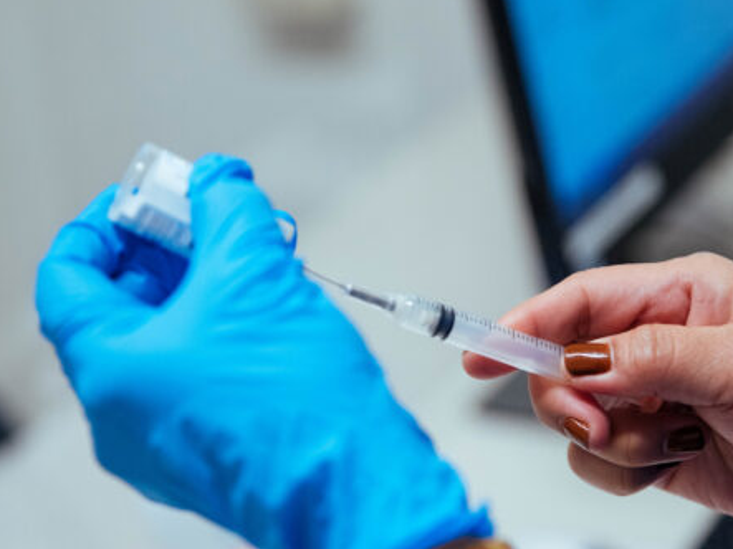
estimated depth of the syringe needle at pixel (354, 291) = 0.623 m
